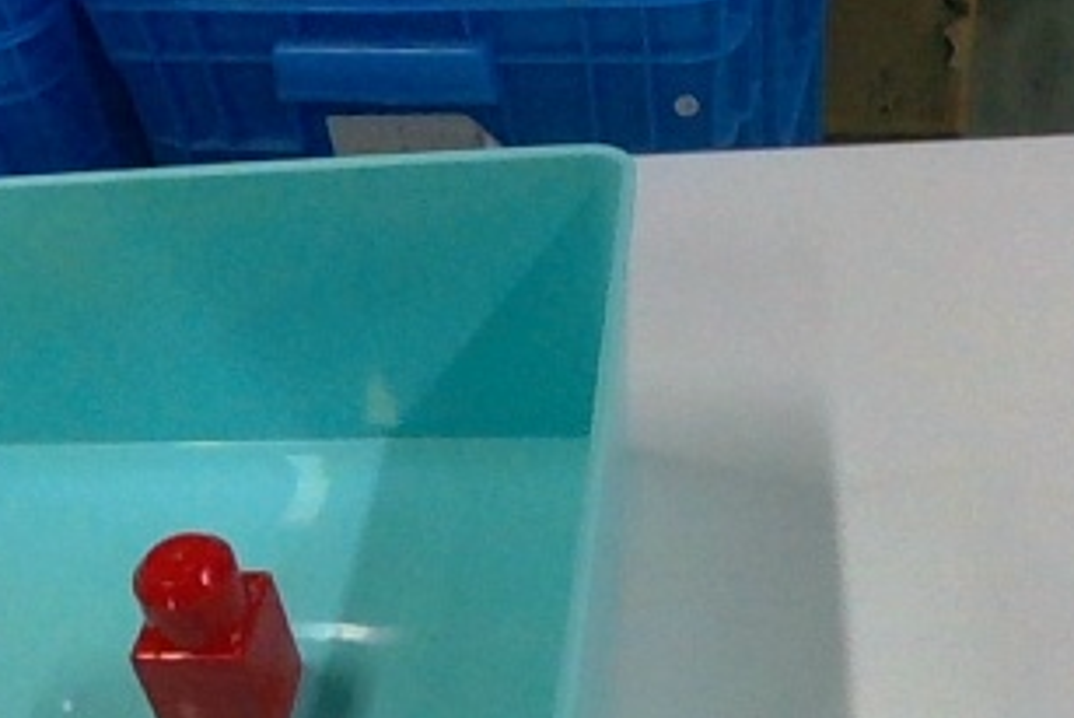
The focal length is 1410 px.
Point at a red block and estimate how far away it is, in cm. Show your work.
Pixel: (218, 653)
Endpoints: (138, 640), (292, 640)
Size in the image = 292 − 138 = 154 px
True size ≈ 3.9 cm
Depth = focal length × true size / size in the image = 1410 × 3.9 / 154 = 35.7 cm
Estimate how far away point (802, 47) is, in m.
0.823
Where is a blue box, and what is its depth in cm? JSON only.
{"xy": [341, 369], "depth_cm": 43.4}
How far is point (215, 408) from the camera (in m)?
0.450
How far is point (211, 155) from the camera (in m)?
0.723
